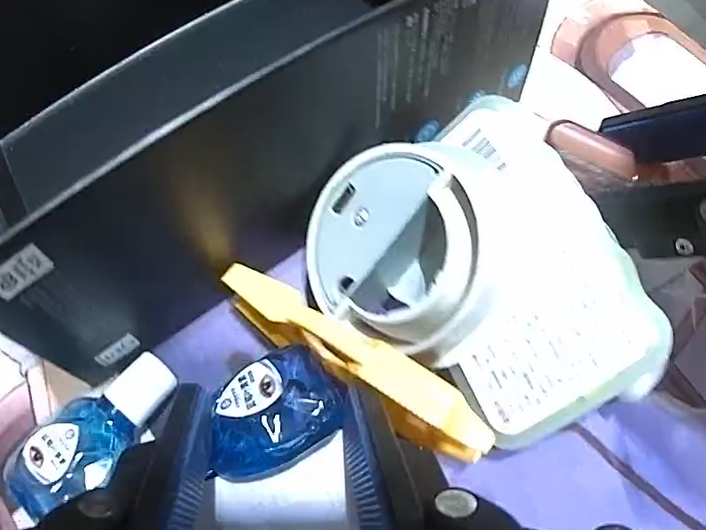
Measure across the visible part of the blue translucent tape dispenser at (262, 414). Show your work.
True size ≈ 2.6 cm
Endpoints: (235, 373), (295, 465)
Size in pixels = sqrt((295 - 235)^2 + (465 - 373)^2) = 110 px
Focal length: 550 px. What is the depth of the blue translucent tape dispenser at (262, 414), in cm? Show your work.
Depth = focal length * true size / size in pixels = 550 * 2.6 / 110 = 13.0 cm
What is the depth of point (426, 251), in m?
0.125
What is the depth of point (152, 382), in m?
0.139
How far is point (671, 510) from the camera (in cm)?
11.3
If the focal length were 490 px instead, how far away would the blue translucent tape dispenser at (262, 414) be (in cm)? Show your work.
Depth = focal length * true size / size in pixels = 490 * 2.6 / 110 = 11.6 cm
